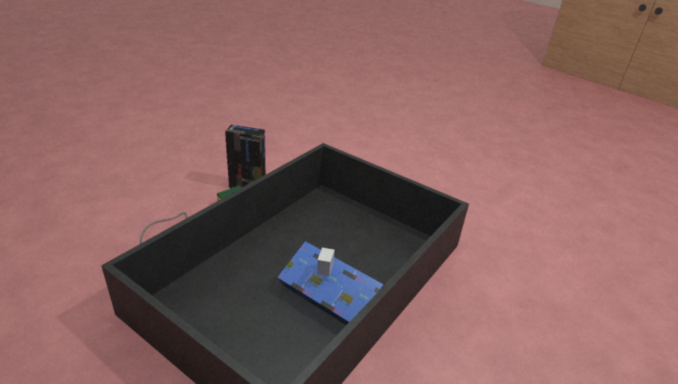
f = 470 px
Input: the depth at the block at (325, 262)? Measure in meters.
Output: Around 0.843 m
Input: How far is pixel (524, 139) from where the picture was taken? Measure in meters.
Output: Around 1.569 m
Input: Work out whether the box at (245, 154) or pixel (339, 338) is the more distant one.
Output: The box at (245, 154)
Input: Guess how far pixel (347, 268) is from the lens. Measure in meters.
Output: Around 0.879 m
